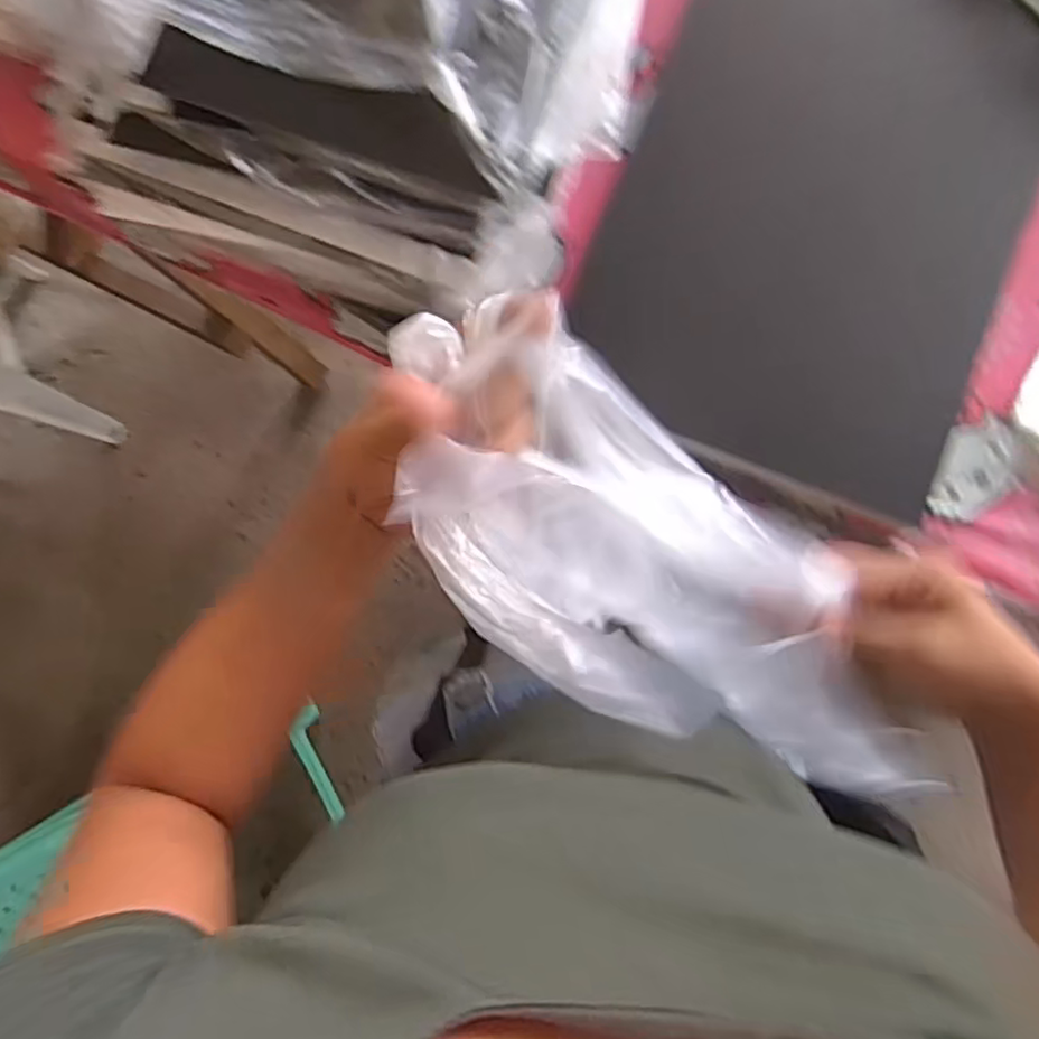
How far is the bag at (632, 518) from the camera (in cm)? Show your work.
Endpoints: (393, 326), (931, 788)
Real size ≈ 32.0 cm
Size in pixels = √((931 − 393)² + (788 − 326)²) = 709 px
Focal length ≈ 730 px
Distance = focal length × real size ÷ size in pixels = 730 × 32.0 ÷ 709 = 32.9 cm
